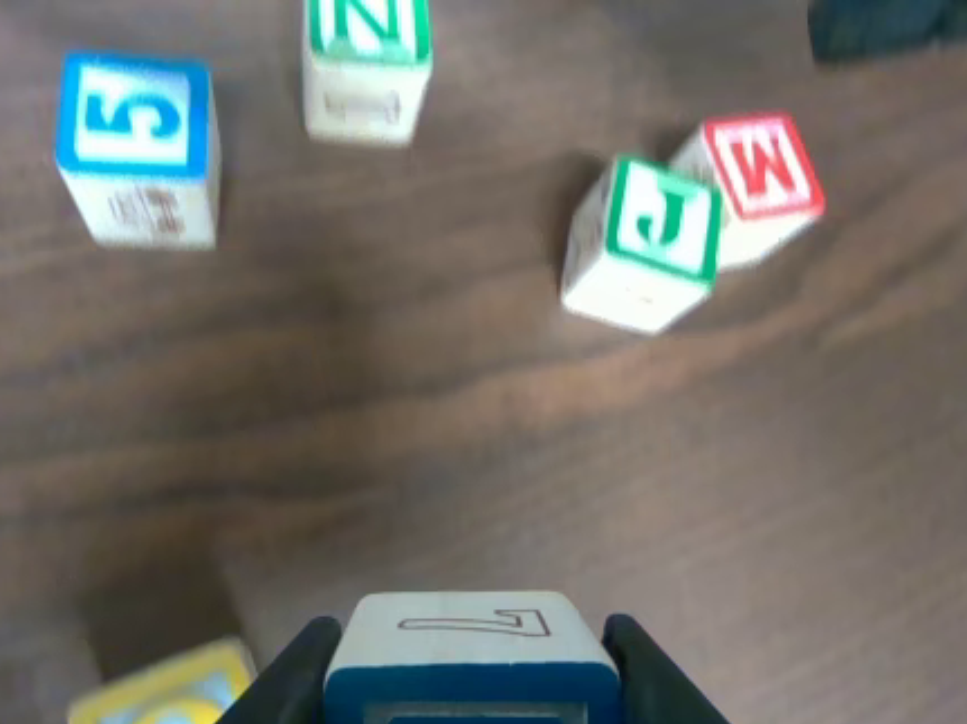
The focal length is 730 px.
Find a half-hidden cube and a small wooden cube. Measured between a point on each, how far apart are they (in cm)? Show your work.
Half-hidden cube: at (472, 680), depth ≈ 7.2 cm
Small wooden cube: at (137, 137), depth ≈ 15.5 cm
Gap across the image ≈ 11.0 cm
Depth gap = 15.5 − 7.2 = 8.3 cm
Straight-line distance = √(gap across the image² + depth gap²) = √(11.0² + 8.3²) = 13.8 cm
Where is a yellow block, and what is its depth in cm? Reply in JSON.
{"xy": [178, 695], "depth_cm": 12.8}
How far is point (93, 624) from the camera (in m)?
0.15
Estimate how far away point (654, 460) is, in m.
0.20
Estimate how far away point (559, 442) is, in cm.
19.1
